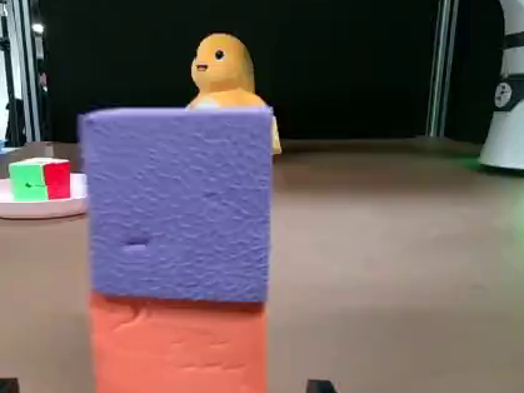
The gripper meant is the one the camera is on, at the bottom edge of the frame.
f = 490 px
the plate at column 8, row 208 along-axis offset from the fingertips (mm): 365
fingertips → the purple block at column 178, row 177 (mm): 67
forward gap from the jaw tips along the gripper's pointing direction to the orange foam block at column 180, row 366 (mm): 18
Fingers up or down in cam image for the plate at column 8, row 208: up
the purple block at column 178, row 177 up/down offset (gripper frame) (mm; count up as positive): 67
